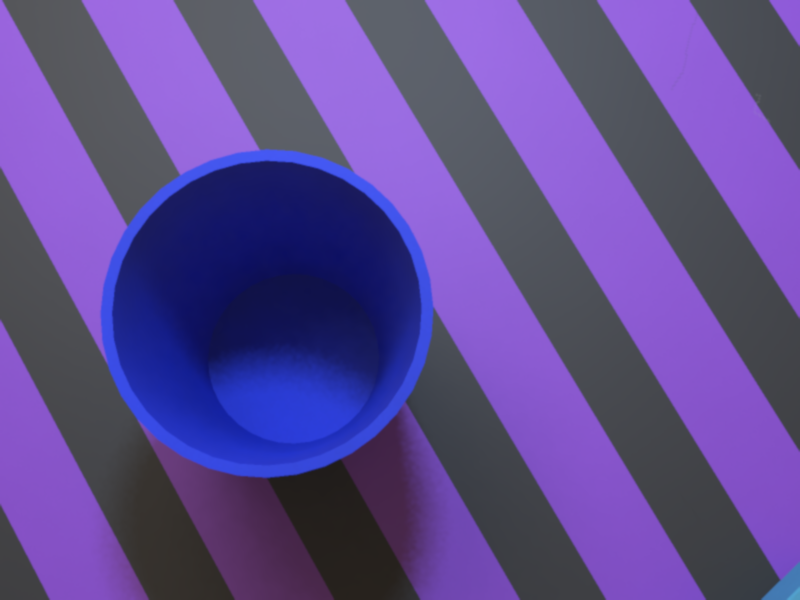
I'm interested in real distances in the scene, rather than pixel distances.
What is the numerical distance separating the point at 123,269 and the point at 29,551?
12.1 cm

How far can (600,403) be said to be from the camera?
0.45m

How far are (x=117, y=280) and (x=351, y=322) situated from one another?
10.3 centimetres

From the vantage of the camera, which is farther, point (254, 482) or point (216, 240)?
point (254, 482)

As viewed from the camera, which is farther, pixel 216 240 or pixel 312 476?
pixel 312 476

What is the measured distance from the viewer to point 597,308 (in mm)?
459

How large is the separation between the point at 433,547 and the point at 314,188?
0.13 meters

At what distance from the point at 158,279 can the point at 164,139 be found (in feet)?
0.29

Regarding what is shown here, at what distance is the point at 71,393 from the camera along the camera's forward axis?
0.46m

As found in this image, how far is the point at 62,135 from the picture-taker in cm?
47.1

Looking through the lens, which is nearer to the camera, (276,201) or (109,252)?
(276,201)

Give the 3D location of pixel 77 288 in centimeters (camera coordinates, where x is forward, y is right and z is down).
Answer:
(46.1, -10.4, -0.4)

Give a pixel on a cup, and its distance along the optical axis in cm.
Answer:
(266, 313), 45.5 cm

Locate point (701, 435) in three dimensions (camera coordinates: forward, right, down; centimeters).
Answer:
(45.1, 9.5, 4.3)

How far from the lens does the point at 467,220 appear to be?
0.47 m

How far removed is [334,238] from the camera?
0.42m

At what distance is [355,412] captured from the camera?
0.45 metres

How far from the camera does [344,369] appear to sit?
17.79 inches
